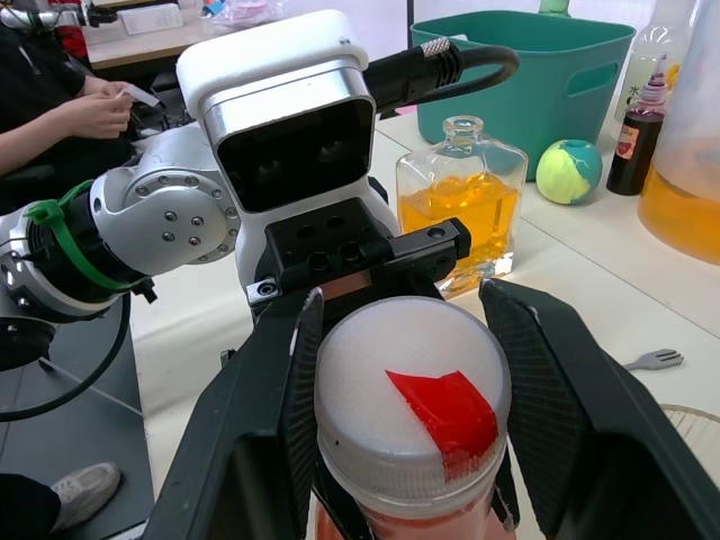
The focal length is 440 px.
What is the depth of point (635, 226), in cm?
44.4
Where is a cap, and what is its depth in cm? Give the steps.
Pixel: (410, 406)
Opposite edges: (412, 297), (412, 518)
Size in the image = 518 − 297 = 221 px
Actual size ≈ 4.2 cm
Distance from the camera = focal length × actual size ÷ size in the image = 440 × 4.2 ÷ 221 = 8.4 cm
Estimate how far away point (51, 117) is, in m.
0.867
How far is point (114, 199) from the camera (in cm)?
19.7
